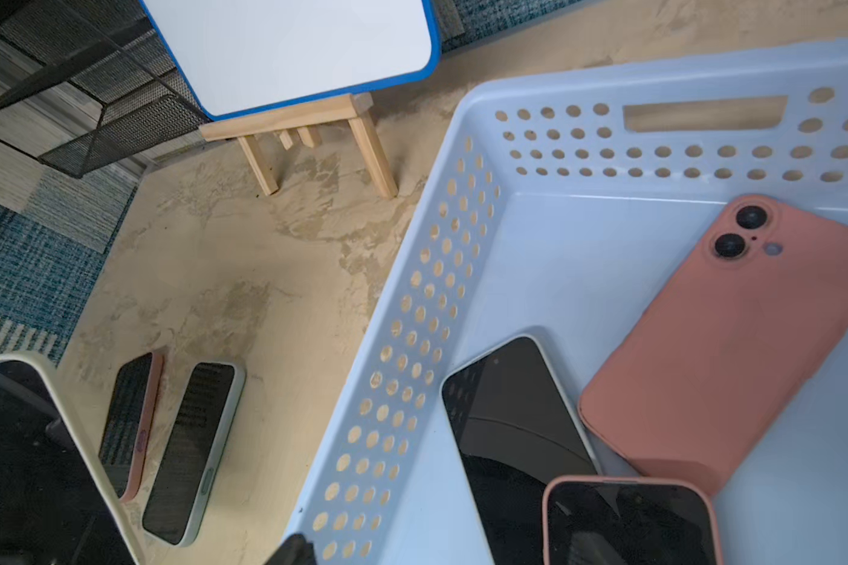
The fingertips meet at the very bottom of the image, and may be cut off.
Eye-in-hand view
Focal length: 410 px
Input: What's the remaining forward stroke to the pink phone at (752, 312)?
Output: The pink phone at (752, 312): 0.126 m.
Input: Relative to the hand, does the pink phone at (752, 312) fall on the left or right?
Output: Confirmed: right.
